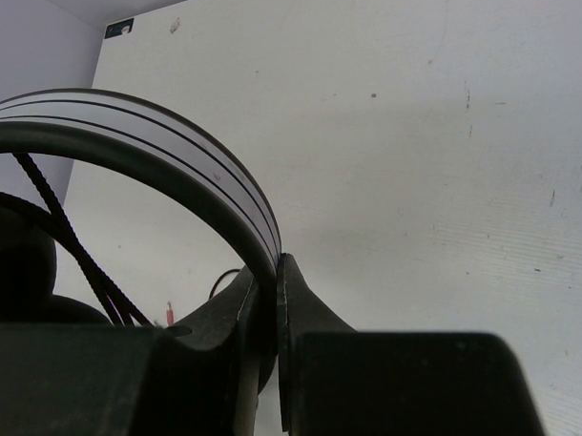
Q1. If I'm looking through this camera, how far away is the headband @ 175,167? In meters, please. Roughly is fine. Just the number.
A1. 0.09

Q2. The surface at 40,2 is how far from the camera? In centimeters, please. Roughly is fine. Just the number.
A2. 79

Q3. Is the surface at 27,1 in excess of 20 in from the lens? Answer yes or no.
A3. yes

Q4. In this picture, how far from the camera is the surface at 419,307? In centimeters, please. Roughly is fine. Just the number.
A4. 40

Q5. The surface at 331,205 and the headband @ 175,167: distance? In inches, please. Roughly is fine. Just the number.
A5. 15

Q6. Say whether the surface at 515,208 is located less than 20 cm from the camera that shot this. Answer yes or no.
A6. no

